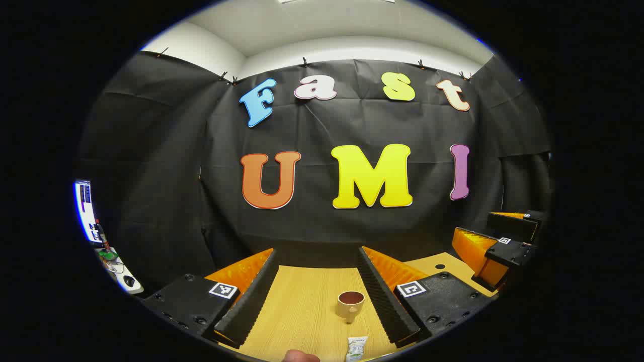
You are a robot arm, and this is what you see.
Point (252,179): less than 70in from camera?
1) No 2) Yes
2

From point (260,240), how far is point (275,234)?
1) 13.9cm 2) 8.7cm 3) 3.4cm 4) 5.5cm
2

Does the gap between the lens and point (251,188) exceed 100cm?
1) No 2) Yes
1

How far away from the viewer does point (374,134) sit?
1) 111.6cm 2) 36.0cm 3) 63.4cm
3

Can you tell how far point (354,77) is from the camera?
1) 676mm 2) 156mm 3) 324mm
1

